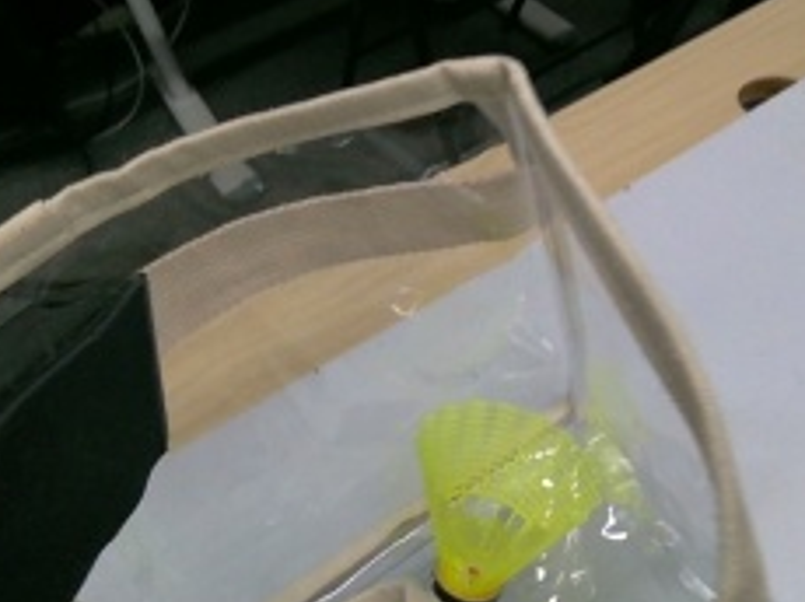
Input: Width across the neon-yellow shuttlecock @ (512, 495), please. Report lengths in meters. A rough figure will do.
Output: 0.06m
